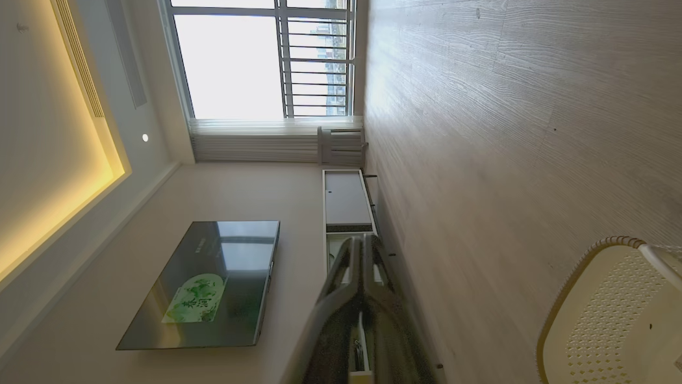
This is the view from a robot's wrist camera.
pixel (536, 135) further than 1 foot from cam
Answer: yes
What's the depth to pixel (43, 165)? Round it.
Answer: From where the picture was taken, pixel (43, 165) is about 8 feet away.
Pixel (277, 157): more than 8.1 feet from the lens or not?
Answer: yes
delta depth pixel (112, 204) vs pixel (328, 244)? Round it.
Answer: Taking pixel (328, 244) as the reference, pixel (112, 204) is farther away by 3 feet.
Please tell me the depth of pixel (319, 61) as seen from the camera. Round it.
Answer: Pixel (319, 61) lies at roughly 13 feet from the camera.
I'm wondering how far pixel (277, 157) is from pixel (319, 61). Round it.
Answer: The distance separating pixel (319, 61) and pixel (277, 157) is roughly 4 feet.
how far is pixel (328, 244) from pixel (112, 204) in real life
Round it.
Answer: Pixel (112, 204) and pixel (328, 244) are 7 feet apart.
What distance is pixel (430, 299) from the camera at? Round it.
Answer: Pixel (430, 299) appears at a camera distance of 5 feet.
